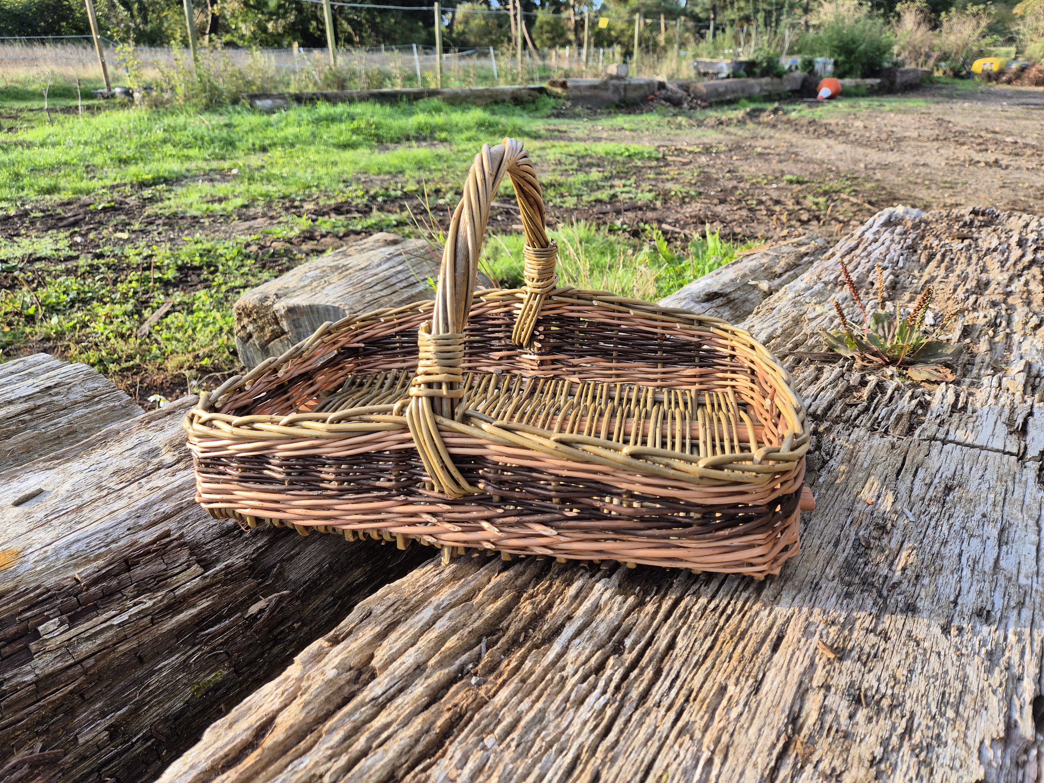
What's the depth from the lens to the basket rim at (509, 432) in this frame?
52.4cm.
